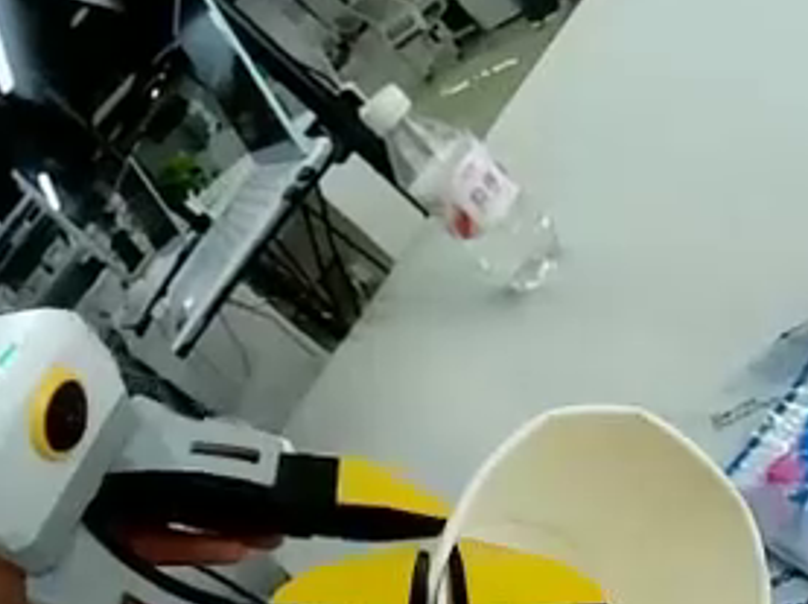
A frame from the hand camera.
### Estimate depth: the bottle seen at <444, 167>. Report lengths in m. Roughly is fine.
0.39 meters

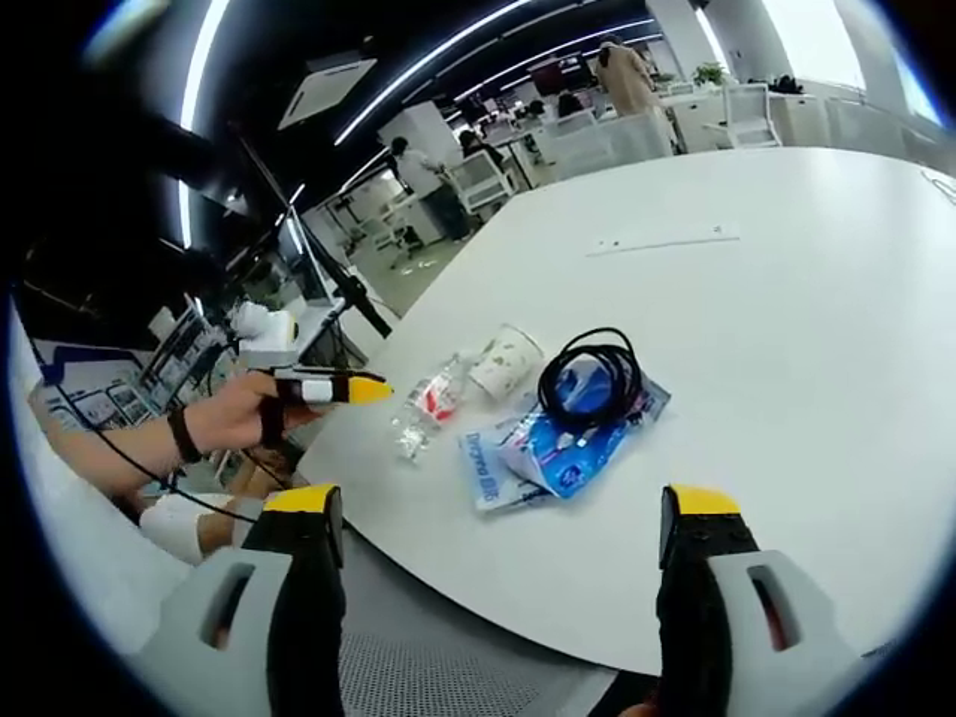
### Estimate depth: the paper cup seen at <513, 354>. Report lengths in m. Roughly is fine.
0.37 meters

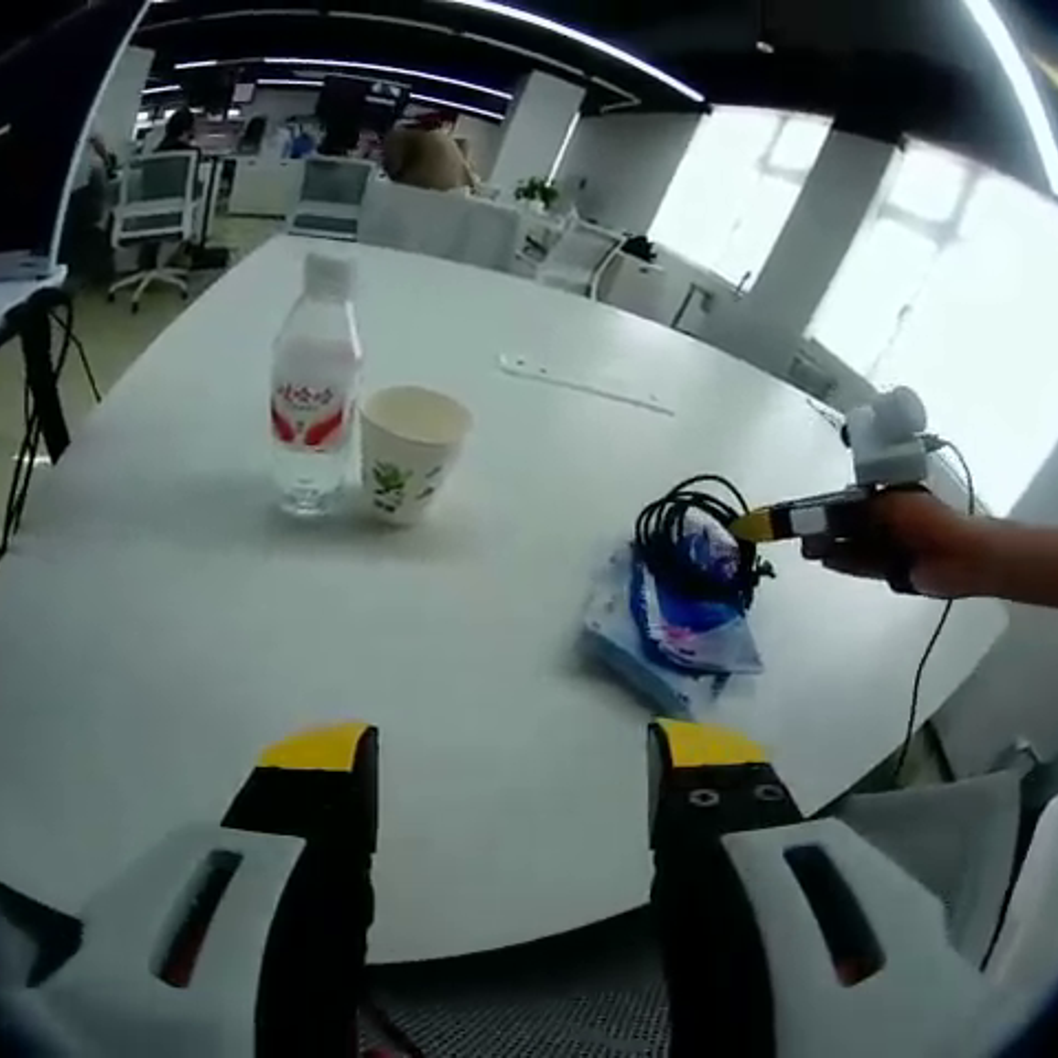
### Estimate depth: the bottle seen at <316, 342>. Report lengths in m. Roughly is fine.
0.22 meters

